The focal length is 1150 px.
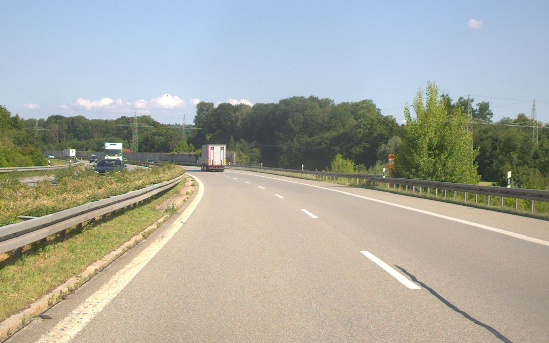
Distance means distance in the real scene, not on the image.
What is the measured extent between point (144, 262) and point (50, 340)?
7.51 metres

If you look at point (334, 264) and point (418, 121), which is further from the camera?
point (418, 121)

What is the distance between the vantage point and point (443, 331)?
10326 millimetres

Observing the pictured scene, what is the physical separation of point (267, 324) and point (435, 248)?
9858 millimetres

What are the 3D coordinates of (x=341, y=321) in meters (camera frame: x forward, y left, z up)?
(11.06, -0.64, -1.43)

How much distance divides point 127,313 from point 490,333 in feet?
12.0

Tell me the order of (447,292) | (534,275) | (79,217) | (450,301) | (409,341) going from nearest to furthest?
(409,341) < (450,301) < (447,292) < (534,275) < (79,217)

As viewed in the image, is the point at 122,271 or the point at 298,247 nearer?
the point at 122,271

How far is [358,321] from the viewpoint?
11060 mm

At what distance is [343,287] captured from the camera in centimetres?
1396

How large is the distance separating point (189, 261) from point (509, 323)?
7.43 metres

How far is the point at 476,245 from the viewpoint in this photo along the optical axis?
828 inches

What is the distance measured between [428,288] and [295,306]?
8.14 feet

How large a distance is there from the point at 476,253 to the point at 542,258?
1.36 meters

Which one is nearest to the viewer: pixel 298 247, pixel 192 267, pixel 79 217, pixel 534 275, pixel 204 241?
pixel 534 275

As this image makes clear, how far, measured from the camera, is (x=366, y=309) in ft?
39.3

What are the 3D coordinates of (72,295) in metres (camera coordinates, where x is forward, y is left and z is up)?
(12.67, 2.23, -1.35)

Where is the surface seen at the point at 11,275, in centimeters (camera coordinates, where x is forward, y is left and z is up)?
(1303, 298, -117)

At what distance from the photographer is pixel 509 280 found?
48.9 ft

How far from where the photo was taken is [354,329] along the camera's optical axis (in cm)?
1052

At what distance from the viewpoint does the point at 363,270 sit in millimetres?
16287

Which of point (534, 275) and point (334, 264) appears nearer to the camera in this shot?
point (534, 275)

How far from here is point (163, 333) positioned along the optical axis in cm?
1025
